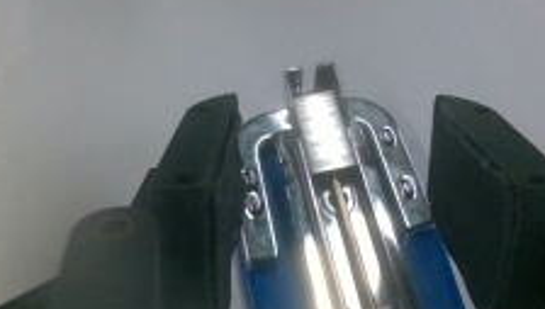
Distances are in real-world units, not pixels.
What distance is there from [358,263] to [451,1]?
131 millimetres

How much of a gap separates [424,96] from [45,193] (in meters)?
0.133

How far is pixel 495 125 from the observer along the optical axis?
0.281 feet

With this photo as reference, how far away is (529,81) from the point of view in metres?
0.188

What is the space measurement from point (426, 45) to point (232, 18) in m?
0.078

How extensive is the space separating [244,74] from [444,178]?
0.116m

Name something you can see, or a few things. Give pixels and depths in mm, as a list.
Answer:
- stapler (339, 227): 135 mm

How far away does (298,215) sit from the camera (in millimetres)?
142

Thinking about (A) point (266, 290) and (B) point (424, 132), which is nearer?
(A) point (266, 290)

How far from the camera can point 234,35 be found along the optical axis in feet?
0.678

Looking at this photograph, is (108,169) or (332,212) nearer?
(332,212)

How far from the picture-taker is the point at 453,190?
8.9cm

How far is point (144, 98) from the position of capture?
19.3cm

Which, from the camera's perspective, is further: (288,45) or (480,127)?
(288,45)

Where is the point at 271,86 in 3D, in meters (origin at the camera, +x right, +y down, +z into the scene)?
(0.000, -0.025, 0.193)

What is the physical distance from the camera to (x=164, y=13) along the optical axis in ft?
0.705

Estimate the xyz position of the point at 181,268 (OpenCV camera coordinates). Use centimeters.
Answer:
(-1.3, 1.6, 7.8)

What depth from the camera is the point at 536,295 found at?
75 mm
